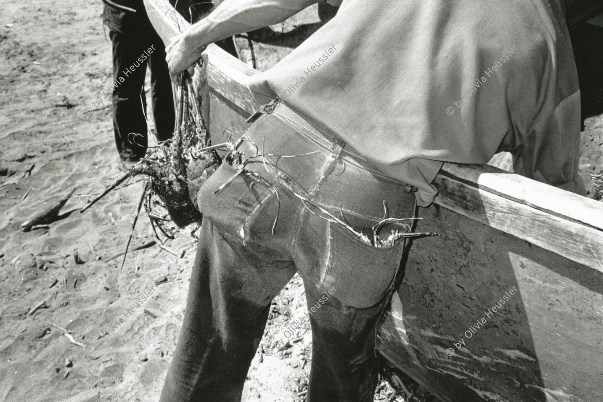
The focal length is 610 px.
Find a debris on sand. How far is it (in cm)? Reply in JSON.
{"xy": [46, 214], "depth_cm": 267.7}
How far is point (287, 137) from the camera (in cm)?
156.3
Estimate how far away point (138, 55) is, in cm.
278.9
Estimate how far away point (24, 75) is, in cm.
362.8
